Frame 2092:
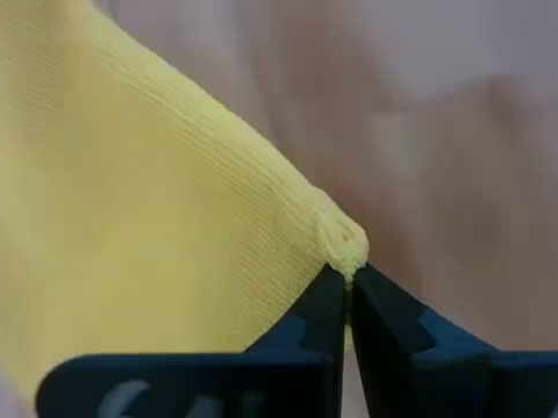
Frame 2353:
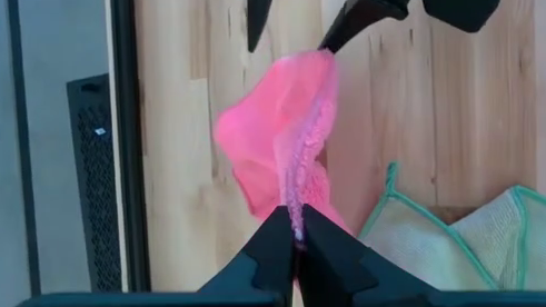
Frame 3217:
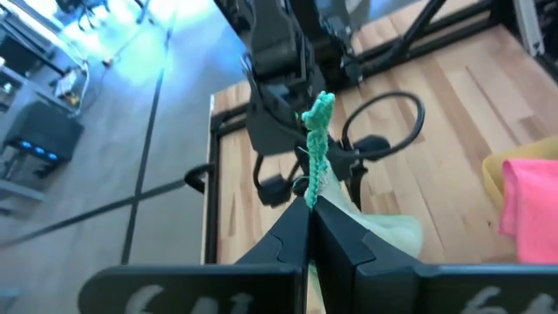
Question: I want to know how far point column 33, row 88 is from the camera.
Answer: 304.3 cm.

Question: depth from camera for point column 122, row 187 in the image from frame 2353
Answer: 42.6 cm.

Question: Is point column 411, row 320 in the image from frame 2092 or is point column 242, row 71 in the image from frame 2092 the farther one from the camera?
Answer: Point column 242, row 71 in the image from frame 2092.

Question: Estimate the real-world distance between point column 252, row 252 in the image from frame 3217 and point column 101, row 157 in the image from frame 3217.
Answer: 313.8 cm.

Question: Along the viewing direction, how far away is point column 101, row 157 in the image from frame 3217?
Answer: 268.7 cm.

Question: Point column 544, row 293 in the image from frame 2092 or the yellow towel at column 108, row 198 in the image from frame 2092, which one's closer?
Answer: Point column 544, row 293 in the image from frame 2092.

